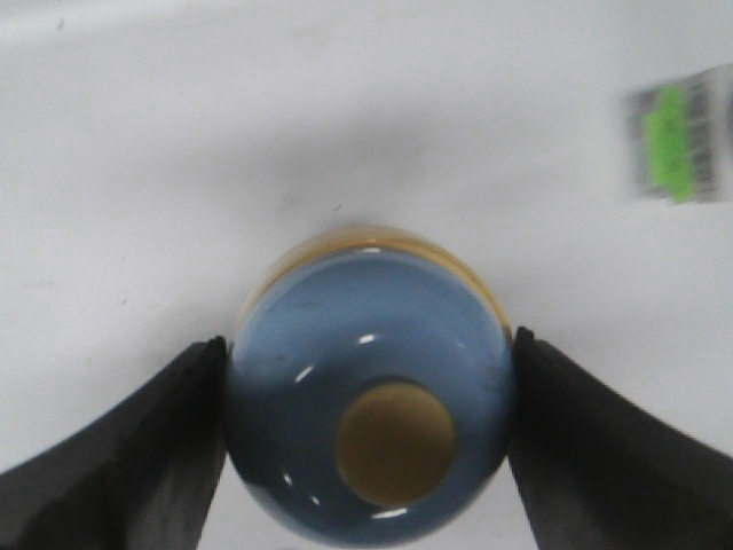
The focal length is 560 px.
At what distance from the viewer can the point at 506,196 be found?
0.194m

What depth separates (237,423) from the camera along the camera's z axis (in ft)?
0.326

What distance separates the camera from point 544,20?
0.192 metres

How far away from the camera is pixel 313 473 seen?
3.68 inches

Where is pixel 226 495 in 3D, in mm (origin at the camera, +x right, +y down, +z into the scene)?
(-46, 81, 186)

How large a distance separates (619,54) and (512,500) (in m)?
0.159

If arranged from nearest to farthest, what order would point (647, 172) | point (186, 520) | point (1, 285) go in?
point (186, 520), point (1, 285), point (647, 172)

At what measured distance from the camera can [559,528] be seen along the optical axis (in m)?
0.095

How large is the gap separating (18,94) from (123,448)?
0.144 m

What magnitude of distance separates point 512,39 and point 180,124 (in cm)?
11.4

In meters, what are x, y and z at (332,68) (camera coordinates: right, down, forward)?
(-0.011, -0.060, 0.185)

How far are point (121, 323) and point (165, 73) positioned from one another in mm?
80

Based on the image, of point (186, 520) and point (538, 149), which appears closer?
point (186, 520)

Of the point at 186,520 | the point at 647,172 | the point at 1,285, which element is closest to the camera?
the point at 186,520

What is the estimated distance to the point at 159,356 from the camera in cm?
18.2

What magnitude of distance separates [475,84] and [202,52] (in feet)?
0.296

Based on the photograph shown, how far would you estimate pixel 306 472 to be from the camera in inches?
3.68

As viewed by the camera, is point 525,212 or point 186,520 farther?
point 525,212

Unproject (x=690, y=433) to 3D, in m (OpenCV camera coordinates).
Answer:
(0.117, 0.067, 0.206)

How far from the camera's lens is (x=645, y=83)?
196 mm

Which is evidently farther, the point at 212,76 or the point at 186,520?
the point at 212,76

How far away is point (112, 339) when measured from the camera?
0.180 metres

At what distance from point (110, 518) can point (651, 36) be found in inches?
8.21
